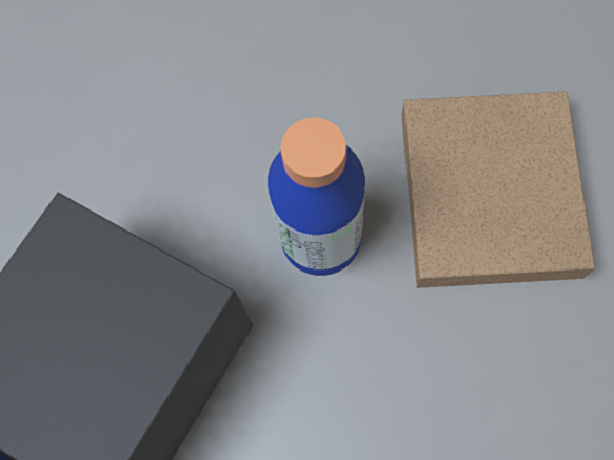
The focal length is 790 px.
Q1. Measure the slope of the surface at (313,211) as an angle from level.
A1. 65 deg

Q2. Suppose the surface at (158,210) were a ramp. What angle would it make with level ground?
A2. 0 deg

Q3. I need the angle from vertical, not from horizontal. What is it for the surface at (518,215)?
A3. 90 deg

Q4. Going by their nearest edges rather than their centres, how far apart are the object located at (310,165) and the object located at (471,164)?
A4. 1.2 inches

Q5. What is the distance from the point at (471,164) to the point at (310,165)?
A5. 5.9 inches

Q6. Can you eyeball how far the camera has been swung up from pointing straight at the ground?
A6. 19 deg

